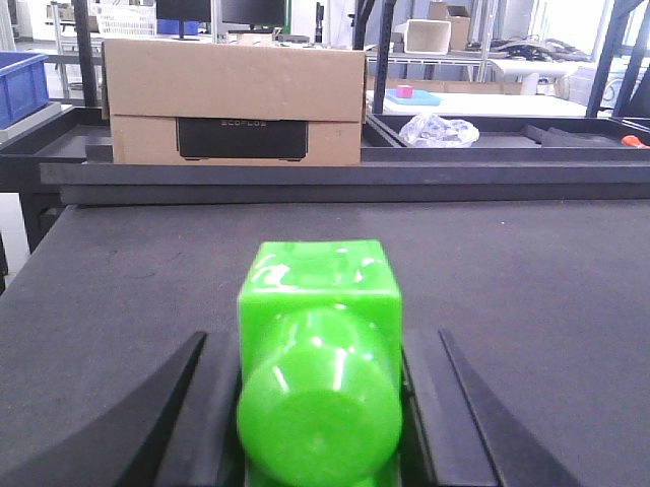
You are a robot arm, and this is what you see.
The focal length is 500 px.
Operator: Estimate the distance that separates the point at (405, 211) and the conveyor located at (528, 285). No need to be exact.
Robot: It comes to 29 cm.
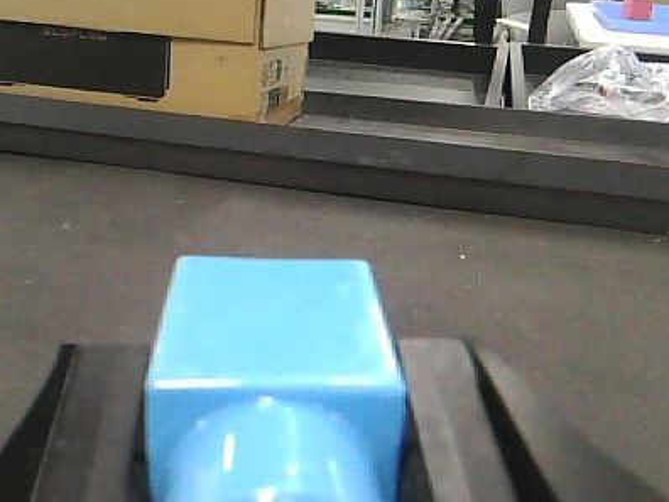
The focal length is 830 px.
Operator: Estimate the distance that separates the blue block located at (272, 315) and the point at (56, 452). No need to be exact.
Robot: It comes to 3 cm.
